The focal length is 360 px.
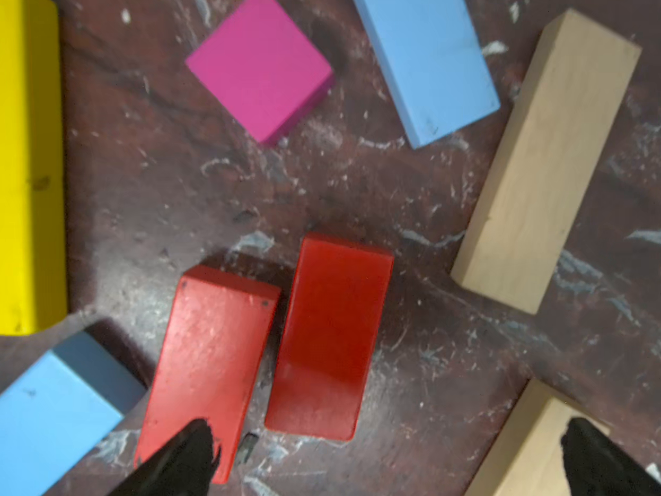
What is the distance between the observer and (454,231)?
12.6cm

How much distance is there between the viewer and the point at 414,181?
0.124 meters

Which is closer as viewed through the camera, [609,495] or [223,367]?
[609,495]

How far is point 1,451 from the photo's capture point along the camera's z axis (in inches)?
4.99

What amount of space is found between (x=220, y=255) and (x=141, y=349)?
41mm

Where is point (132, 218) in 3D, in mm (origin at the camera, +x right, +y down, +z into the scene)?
(-63, -9, 129)

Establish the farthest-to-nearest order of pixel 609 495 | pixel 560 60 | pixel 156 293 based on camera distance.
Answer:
pixel 156 293, pixel 560 60, pixel 609 495

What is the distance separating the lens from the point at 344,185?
125mm

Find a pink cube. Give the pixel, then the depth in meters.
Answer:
(260, 64), 0.105 meters

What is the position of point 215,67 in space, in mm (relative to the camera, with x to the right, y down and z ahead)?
(-32, -48, 106)

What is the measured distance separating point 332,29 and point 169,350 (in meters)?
0.108

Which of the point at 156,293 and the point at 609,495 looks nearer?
the point at 609,495

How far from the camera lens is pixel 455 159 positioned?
0.122 metres

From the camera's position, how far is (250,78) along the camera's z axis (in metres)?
0.106

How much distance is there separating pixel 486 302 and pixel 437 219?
0.118ft

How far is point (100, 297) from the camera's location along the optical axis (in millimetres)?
134

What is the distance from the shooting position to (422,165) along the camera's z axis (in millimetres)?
123

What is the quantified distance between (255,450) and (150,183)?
3.78 inches
